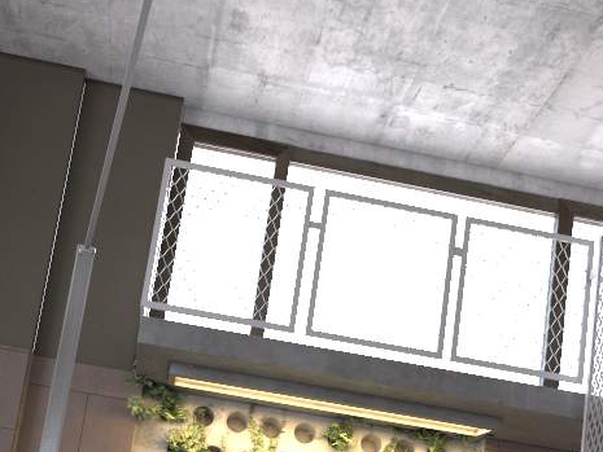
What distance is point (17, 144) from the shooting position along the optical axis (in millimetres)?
7693

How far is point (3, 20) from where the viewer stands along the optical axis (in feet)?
24.8

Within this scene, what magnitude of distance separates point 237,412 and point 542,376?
203cm

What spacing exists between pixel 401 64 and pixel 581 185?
1.94 m

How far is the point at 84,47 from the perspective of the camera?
773 centimetres

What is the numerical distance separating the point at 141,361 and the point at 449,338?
2244mm

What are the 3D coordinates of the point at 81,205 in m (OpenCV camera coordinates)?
(-1.46, -0.12, 7.73)

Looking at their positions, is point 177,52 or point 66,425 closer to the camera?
point 66,425

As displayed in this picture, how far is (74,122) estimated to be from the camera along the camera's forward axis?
7.81 metres

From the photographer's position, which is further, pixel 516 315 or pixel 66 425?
pixel 516 315

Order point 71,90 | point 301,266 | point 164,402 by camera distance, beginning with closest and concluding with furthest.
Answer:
point 301,266 < point 164,402 < point 71,90

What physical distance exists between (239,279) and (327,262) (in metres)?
0.63

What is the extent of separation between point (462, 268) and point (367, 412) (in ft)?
3.64

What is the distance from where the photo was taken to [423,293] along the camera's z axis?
8.02m

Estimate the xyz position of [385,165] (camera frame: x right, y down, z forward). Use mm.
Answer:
(601, -416, 8343)

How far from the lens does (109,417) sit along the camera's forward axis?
720 cm

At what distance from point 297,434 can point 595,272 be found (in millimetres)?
2246

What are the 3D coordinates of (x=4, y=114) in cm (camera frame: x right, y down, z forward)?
(-194, -71, 776)

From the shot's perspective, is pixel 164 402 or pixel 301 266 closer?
pixel 301 266

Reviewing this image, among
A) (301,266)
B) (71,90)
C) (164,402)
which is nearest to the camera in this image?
(301,266)

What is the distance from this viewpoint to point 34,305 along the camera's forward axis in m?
7.30

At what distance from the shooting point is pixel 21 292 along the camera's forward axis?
7321 mm

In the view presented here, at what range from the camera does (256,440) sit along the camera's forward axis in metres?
7.39
